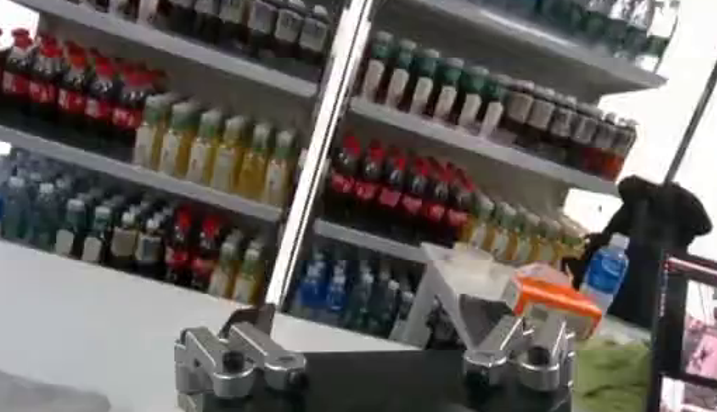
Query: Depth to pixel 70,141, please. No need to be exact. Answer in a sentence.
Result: The camera sees pixel 70,141 at a depth of 49 inches.
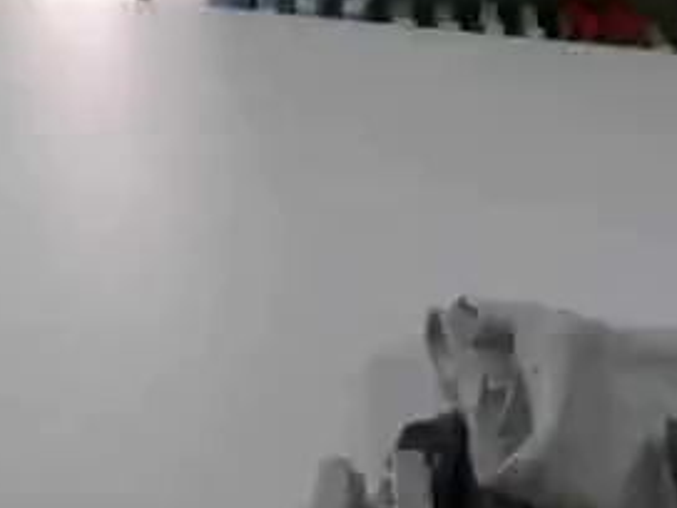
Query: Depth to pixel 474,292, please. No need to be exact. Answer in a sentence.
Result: The camera sees pixel 474,292 at a depth of 10 inches.
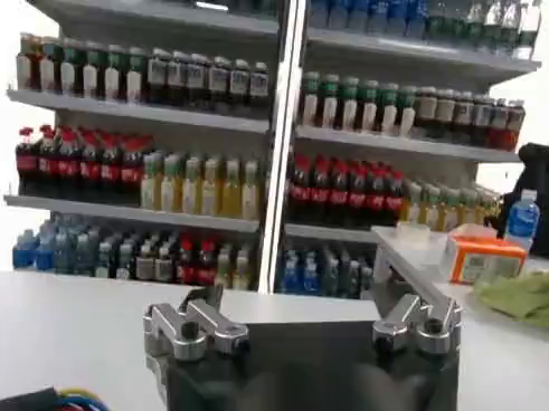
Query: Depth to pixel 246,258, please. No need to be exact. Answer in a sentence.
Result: The camera sees pixel 246,258 at a depth of 55 inches.
